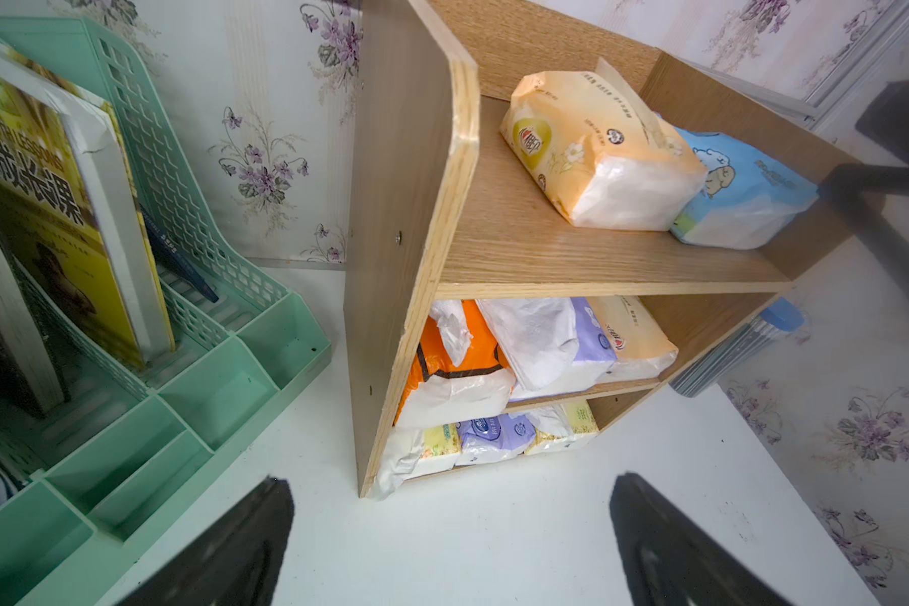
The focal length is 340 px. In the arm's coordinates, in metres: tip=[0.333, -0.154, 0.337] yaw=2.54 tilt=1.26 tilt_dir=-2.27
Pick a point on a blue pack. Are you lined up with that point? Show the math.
Blue pack: at (754, 194)
Going straight down, the gripper lands: below the image
Gap right in the image ≈ 0.210 m
Gap up in the image ≈ 0.187 m
Image right, in the arm's axes = (cos(yaw), sin(yaw)) = (cos(2.54), sin(2.54)) = (-0.824, 0.566)
Image up, in the arm's axes = (-sin(yaw), cos(yaw)) = (-0.566, -0.824)
Move = gap right × image right + gap up × image up = 0.210 × (-0.824, 0.566) + 0.187 × (-0.566, -0.824) = (-0.279, -0.035) m
New position = tip + move = (0.333, -0.154) + (-0.279, -0.035) = (0.054, -0.189) m
Distance to move = √((-0.279)² + (-0.035)²) = 0.281 m
Lined up (within 0.02 m)? 0.281 ≥ 0.02, so no
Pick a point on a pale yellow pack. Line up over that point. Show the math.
Pale yellow pack: at (613, 165)
Going straight down, the gripper lands: below the image
Gap right in the image ≈ 0.088 m
Gap up in the image ≈ 0.165 m
Image right, in the arm's axes = (cos(yaw), sin(yaw)) = (cos(2.54), sin(2.54)) = (-0.824, 0.566)
Image up, in the arm's axes = (-sin(yaw), cos(yaw)) = (-0.566, -0.824)
Move = gap right × image right + gap up × image up = 0.088 × (-0.824, 0.566) + 0.165 × (-0.566, -0.824) = (-0.166, -0.086) m
New position = tip + move = (0.333, -0.154) + (-0.166, -0.086) = (0.167, -0.240) m
Distance to move = √((-0.166)² + (-0.086)²) = 0.187 m
Lined up before the move (within 0.02 m)? 0.187 ≥ 0.02, so no
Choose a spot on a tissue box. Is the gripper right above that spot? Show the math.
Tissue box: at (596, 356)
Going straight down, the gripper lands: below the image
Gap right in the image ≈ 0.157 m
Gap up in the image ≈ 0.141 m
Image right, in the arm's axes = (cos(yaw), sin(yaw)) = (cos(2.54), sin(2.54)) = (-0.824, 0.566)
Image up, in the arm's axes = (-sin(yaw), cos(yaw)) = (-0.566, -0.824)
Move = gap right × image right + gap up × image up = 0.157 × (-0.824, 0.566) + 0.141 × (-0.566, -0.824) = (-0.209, -0.027) m
New position = tip + move = (0.333, -0.154) + (-0.209, -0.027) = (0.124, -0.181) m
Distance to move = √((-0.209)² + (-0.027)²) = 0.211 m
Lined up (within 0.02 m)? 0.211 ≥ 0.02, so no
